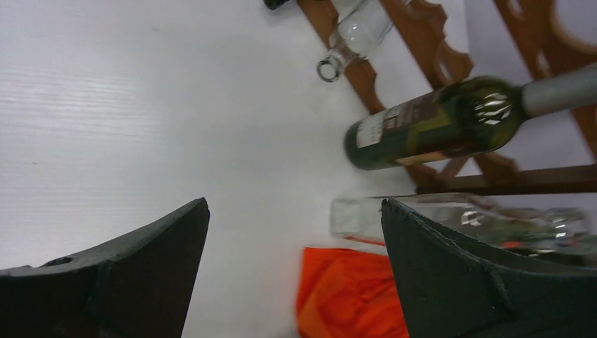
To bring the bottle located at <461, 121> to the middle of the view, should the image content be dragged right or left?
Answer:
Left
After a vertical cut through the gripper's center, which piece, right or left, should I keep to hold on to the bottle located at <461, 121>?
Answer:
Right
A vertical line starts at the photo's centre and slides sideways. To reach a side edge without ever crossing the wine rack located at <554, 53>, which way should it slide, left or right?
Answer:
Left
